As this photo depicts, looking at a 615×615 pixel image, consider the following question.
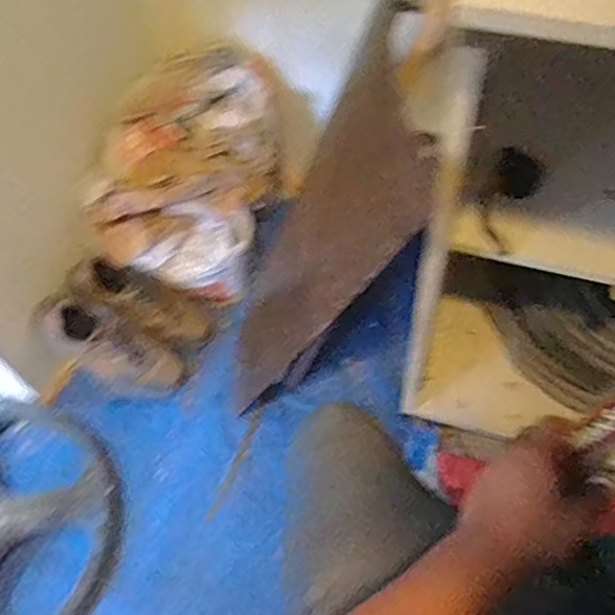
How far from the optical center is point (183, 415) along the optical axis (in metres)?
1.214

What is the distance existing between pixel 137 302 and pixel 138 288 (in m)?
0.028

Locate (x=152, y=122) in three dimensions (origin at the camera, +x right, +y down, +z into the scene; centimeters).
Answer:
(-30.1, -36.0, 120.8)

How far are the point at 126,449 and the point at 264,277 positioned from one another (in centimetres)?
42.4

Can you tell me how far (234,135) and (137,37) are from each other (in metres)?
0.286

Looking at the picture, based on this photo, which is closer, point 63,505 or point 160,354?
point 63,505

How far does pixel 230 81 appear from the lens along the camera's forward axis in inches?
48.11

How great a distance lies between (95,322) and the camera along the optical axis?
1161 mm

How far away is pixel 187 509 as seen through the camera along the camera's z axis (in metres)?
1.145

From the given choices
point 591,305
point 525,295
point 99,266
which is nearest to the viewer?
point 591,305

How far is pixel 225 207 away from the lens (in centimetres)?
120.9

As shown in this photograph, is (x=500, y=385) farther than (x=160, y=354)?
No

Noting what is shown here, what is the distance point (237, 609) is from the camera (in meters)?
1.037

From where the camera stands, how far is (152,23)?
47.33 inches

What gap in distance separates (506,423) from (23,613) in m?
0.853

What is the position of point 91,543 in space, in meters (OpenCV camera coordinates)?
(-0.370, 0.404, 1.102)

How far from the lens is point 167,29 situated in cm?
120.5

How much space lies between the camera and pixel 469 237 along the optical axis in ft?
2.524

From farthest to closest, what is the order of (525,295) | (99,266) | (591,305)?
(99,266) → (525,295) → (591,305)

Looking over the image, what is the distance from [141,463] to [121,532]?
12.3 cm

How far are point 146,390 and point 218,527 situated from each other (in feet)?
0.943

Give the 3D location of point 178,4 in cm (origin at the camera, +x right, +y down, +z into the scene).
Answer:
(-24.6, -57.9, 117.4)
